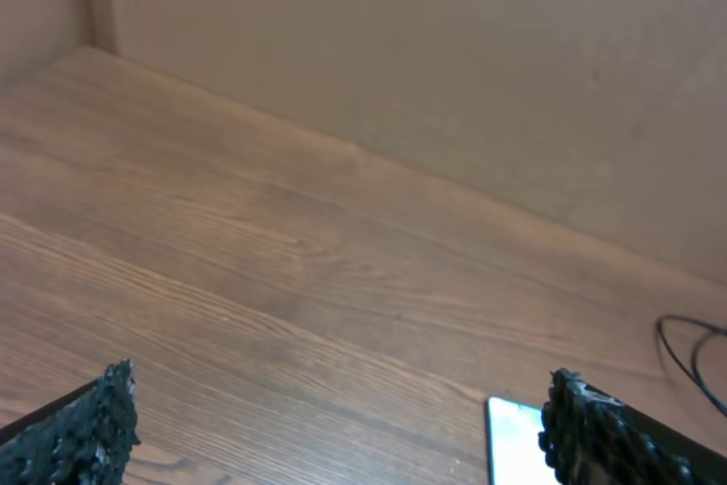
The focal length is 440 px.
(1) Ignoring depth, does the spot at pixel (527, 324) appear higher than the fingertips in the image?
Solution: yes
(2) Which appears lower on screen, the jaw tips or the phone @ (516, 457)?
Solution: the phone @ (516, 457)
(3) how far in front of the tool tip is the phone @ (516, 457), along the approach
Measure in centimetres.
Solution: approximately 22.8 centimetres
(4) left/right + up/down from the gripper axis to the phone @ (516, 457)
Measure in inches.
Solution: 6.8 inches to the right, then 12.3 inches down
